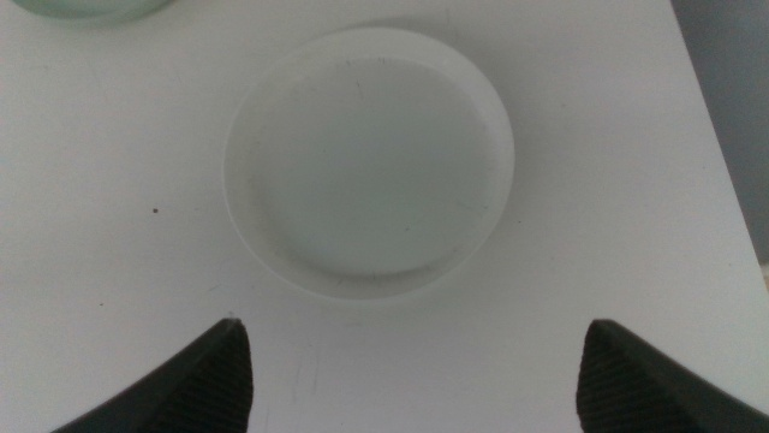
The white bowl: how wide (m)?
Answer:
The real width of the white bowl is roughly 0.195 metres.
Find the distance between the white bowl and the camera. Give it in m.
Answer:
The z-distance from the camera to the white bowl is 0.370 metres.
